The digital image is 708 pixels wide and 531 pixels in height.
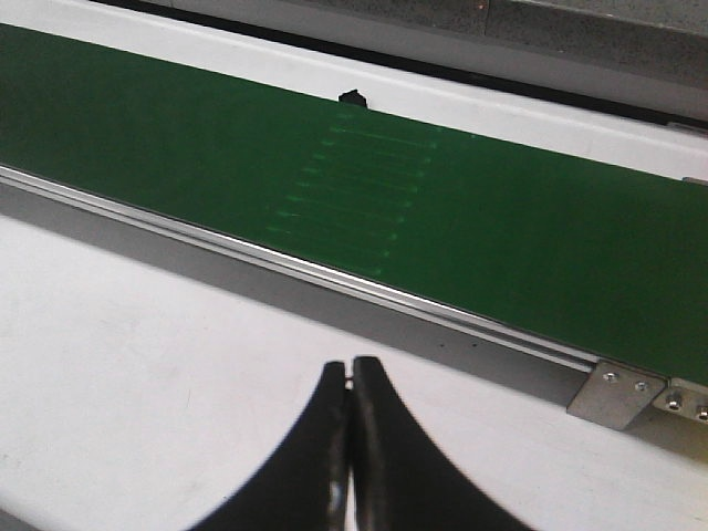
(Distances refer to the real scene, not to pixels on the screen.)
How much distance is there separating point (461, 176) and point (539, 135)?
16.9cm

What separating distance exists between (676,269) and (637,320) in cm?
4.7

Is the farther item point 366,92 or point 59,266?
point 366,92

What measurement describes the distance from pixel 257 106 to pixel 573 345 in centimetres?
28.3

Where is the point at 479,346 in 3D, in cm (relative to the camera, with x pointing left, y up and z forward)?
(-8.7, -6.4, 37.0)

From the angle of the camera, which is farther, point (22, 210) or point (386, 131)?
point (22, 210)

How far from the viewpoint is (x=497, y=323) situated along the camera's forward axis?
11.87 inches

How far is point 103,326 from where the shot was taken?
1.275 ft

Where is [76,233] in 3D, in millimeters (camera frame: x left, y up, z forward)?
(221, 15, 443)

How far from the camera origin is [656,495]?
0.310 m

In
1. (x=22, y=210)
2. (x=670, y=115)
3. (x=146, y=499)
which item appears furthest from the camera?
(x=670, y=115)

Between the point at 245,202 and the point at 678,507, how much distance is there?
0.313 metres

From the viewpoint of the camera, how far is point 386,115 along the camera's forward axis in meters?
0.411

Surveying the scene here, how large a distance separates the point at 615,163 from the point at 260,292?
0.321m

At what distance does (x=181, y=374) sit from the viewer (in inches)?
14.36

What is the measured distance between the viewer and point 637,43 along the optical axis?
44.3 centimetres

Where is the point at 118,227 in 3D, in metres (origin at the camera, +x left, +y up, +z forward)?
(0.188, 0.021, 0.446)

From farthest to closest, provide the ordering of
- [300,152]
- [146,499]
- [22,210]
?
[22,210], [300,152], [146,499]

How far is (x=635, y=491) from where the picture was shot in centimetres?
31.1

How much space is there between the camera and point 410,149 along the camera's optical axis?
388 mm

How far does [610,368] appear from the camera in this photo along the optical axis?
11.39 inches

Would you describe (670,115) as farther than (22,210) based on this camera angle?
Yes

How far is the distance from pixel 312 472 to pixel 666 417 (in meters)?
0.337
